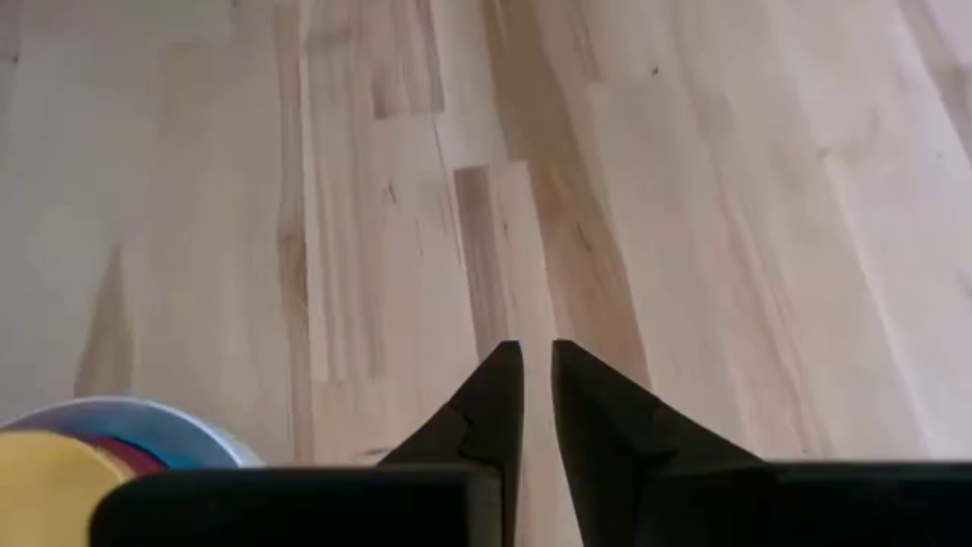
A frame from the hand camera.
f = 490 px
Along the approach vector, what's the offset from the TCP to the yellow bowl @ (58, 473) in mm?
About 47 mm, forward only.
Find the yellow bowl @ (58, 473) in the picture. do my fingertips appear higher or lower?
In the picture, the fingertips appear higher than the yellow bowl @ (58, 473).
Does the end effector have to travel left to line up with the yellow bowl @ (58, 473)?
Yes
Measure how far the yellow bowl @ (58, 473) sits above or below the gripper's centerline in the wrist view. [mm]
Target offset 76 mm down.
